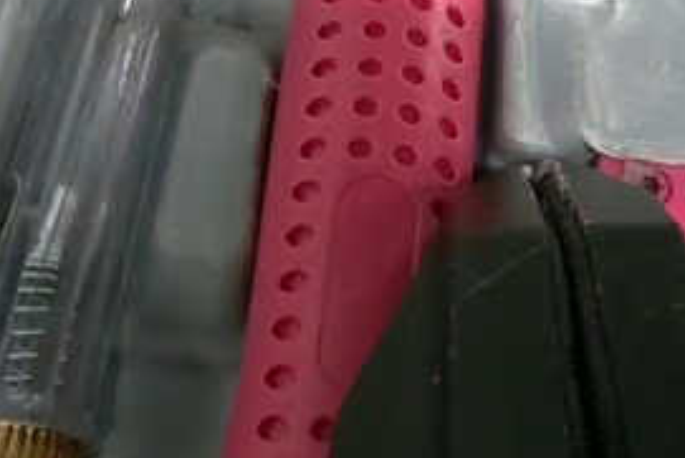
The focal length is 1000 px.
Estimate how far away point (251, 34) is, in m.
0.114
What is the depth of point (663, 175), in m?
0.105
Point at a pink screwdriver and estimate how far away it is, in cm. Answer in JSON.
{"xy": [372, 148], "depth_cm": 9.8}
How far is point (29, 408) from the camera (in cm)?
8.5
